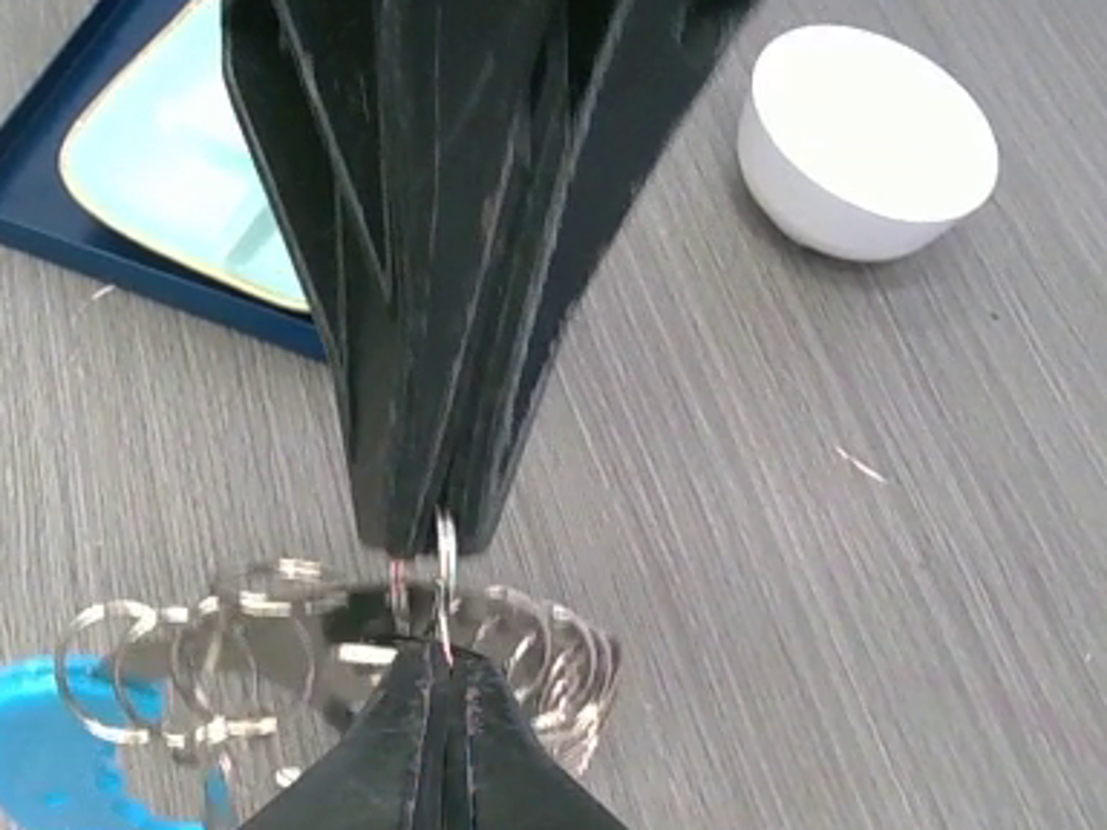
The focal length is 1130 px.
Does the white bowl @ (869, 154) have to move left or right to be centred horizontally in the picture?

left

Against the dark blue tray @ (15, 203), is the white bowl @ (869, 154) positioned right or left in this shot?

right

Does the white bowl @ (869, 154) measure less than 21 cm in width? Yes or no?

Yes

